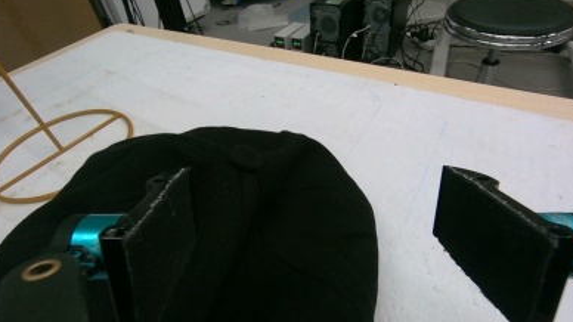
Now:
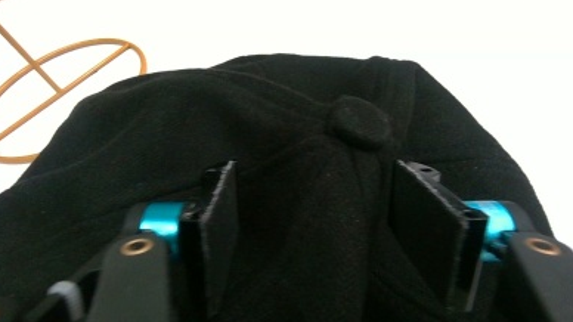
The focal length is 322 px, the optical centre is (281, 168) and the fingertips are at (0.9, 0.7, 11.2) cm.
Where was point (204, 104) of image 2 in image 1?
[164, 151]
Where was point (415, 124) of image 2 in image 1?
[296, 167]
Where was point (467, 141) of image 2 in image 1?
[331, 178]
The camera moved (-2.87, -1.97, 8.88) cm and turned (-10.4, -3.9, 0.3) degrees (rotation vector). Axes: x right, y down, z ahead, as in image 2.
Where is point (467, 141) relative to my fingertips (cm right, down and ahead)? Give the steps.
Same point in image 1: (331, 178)
Lens distortion: small
With the camera's turn undone = (331, 178) rotated by (10.4, 3.9, -0.3) degrees = (354, 119)
Shift in x = 354 - 467 = -113 px
Pixels from centre = 354 - 281 = 73 px
Depth = (focal length * move right - pixels from centre * move ahead) / shift = (322 * (-2.87) - 73 * 8.88) / (-113) = (-924.14 - 648.24) / (-113) = -1572.38 / (-113) = 13.9 cm
Right of the camera = (x - centre x) * depth / focal length = (467 - 281) * 13.9 / 322 = 8.0 cm
Down from the camera = (y - centre y) * depth / focal length = (141 - 168) * 13.9 / 322 = -1.2 cm
Offset = (right, down, depth) - fingertips = (8.0, -1.2, 13.9) - (0.9, 0.7, 11.2) = (7.1, -1.9, 2.7) cm
If I closed now, would that point be between the fingertips? no
